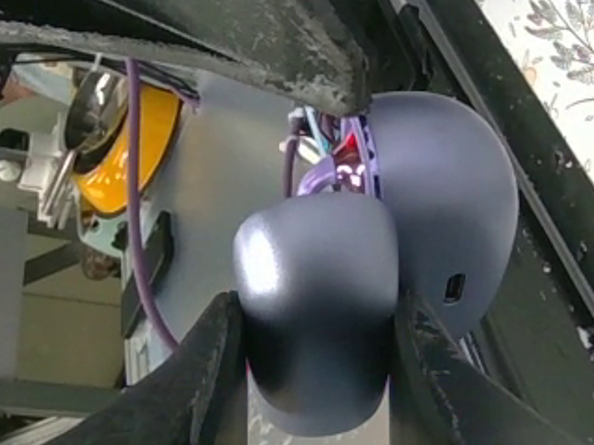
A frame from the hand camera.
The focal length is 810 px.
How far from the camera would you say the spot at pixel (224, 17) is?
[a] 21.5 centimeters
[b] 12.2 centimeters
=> [b] 12.2 centimeters
